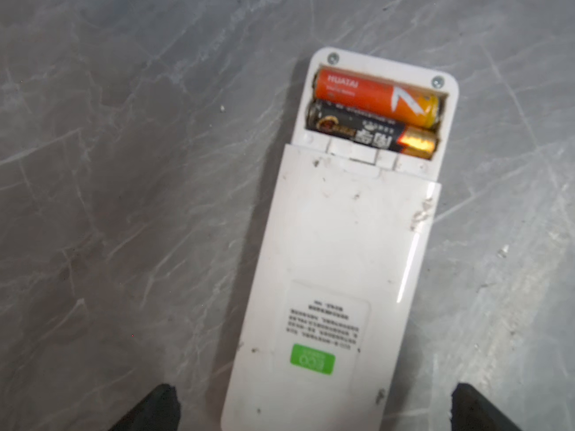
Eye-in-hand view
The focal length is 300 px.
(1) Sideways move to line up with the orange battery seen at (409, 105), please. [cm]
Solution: right: 3.3 centimetres
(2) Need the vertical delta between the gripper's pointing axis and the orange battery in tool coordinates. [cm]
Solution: up: 7.9 centimetres
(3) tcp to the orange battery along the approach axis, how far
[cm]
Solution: 4.6 centimetres
